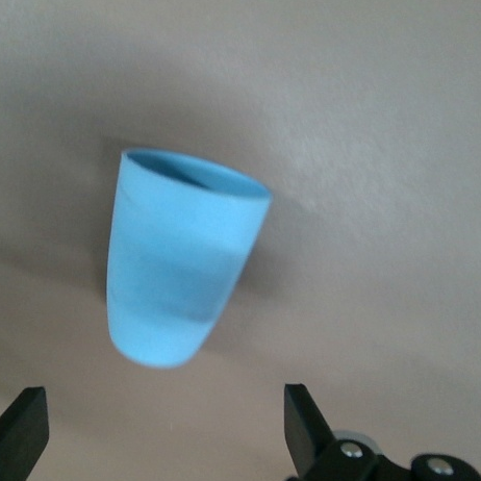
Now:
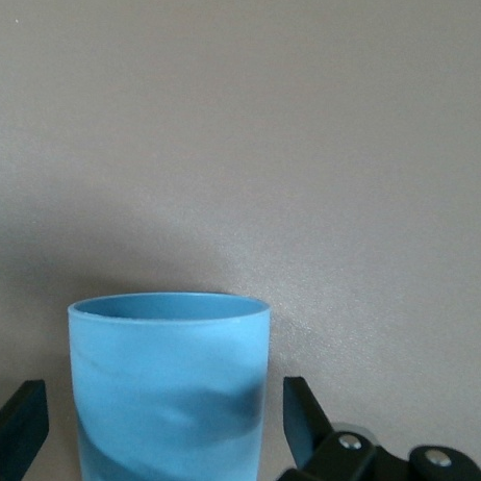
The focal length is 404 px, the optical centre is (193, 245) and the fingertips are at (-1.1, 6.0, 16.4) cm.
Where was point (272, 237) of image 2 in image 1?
[312, 97]
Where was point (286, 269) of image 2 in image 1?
[322, 126]
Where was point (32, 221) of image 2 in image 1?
[103, 83]
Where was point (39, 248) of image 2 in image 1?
[110, 107]
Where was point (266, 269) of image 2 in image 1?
[303, 126]
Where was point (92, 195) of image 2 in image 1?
[153, 58]
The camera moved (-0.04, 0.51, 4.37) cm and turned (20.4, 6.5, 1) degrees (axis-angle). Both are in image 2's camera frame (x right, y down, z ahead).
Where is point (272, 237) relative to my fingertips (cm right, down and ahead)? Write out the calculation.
In image 1: (312, 97)
Lens distortion: small, but the point shifts too little to triangulate reliably
Depth ~ 19.9 cm
Right of the camera = (x - centre x) * depth / focal length = (272 - 193) * 19.9 / 404 = 3.9 cm
Down from the camera = (y - centre y) * depth / focal length = (237 - 245) * 19.9 / 404 = -0.4 cm
Offset = (right, down, depth) - fingertips = (3.9, -0.4, 19.9) - (-1.1, 6.0, 16.4) = (5.0, -6.4, 3.5) cm
Between the fingers? no
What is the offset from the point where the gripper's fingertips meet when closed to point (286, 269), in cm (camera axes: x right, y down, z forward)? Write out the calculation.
In image 1: (322, 126)
Lens distortion: small
Corrected for the turn = (322, 126) rotated by (-20.4, -6.5, -1) degrees = (268, 273)
Disparity in x = 268 - 286 = -18 px
Pixels from centre = 268 - 193 = 75 px
Depth = (focal length * move right - pixels from centre * move ahead) / disparity = (404 * (-0.04) - 75 * 4.37) / (-18) = (-16.16 - 327.75) / (-18) = -343.91 / (-18) = 19.1 cm
Right of the camera = (x - centre x) * depth / focal length = (286 - 193) * 19.1 / 404 = 4.4 cm
Down from the camera = (y - centre y) * depth / focal length = (269 - 245) * 19.1 / 404 = 1.1 cm
Offset = (right, down, depth) - fingertips = (4.4, 1.1, 19.1) - (-1.1, 6.0, 16.4) = (5.5, -4.9, 2.7) cm
Between the fingers? no
